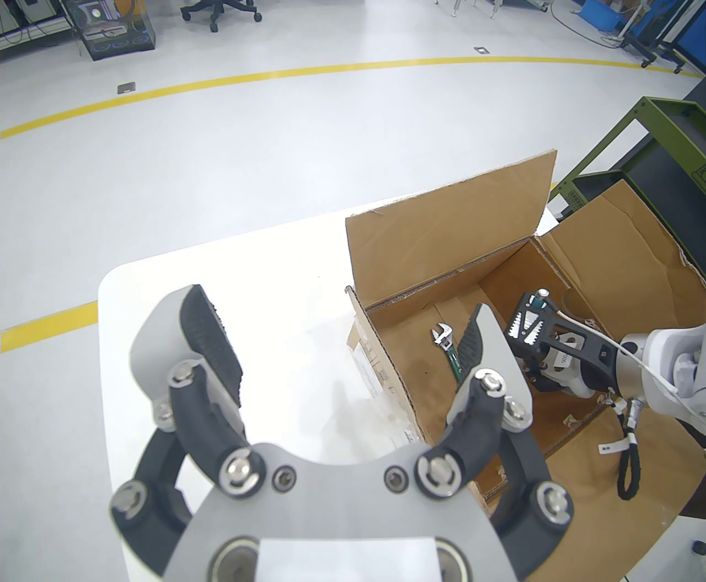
What distance separates the spot at pixel (350,326) from the spot at pixel (558,375) (cm)?
Roughly 30.5cm in a straight line.

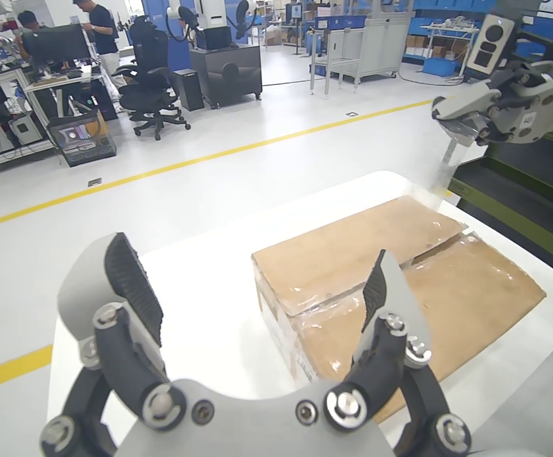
What distance separates the spot at pixel (362,42) from the spot at pixel (40,139) (cm)?
Roughly 451.3cm in a straight line.

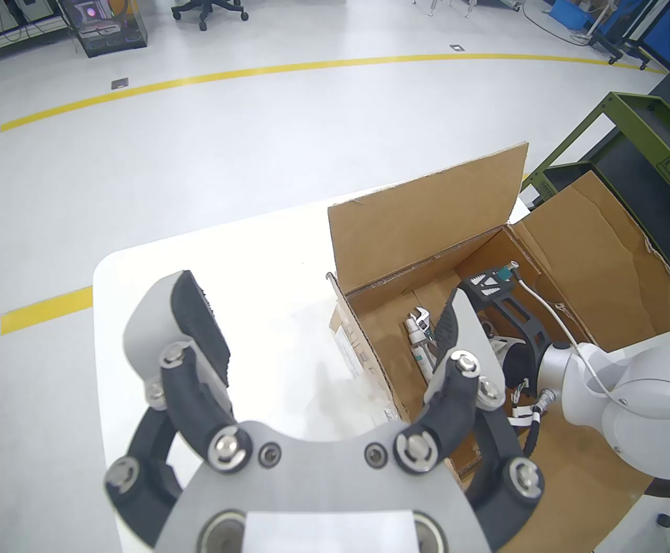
What distance separates the spot at pixel (113,437) from the spot at pixel (563,301) (cm)?
Roughly 71.8cm in a straight line.

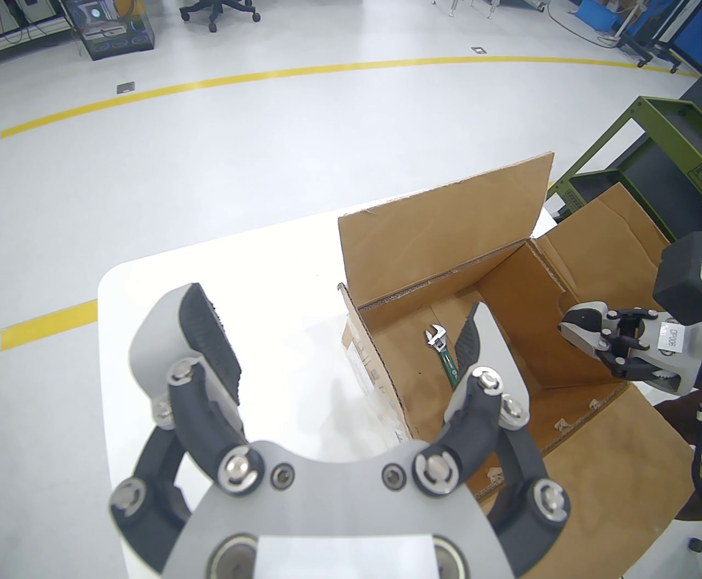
What distance separates the spot at pixel (335,45) from the spot at pixel (186,209) (cm)?
Roughly 196.0cm in a straight line.

